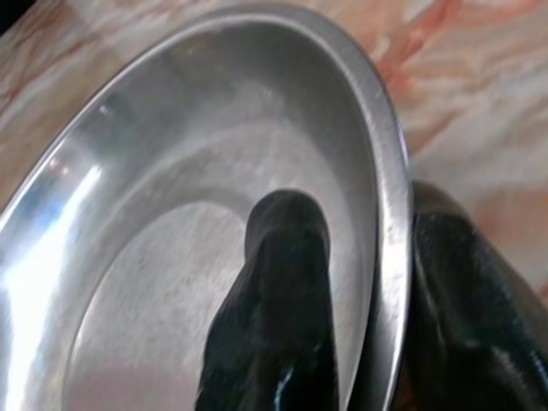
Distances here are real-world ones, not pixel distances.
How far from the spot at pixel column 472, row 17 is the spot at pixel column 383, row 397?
166 mm.
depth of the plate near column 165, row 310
162 mm.
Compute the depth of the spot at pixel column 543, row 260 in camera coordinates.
112 mm.
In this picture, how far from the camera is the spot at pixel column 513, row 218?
123 mm.
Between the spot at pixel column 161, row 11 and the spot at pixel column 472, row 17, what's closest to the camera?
The spot at pixel column 472, row 17.
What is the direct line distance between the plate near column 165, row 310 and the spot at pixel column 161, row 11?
322 mm.
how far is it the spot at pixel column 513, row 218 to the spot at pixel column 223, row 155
99 mm.
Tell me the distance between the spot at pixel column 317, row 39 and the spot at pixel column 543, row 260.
78 mm.
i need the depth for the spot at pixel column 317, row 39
122 mm.
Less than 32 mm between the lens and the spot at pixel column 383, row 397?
No.
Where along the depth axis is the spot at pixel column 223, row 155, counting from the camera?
177 mm.
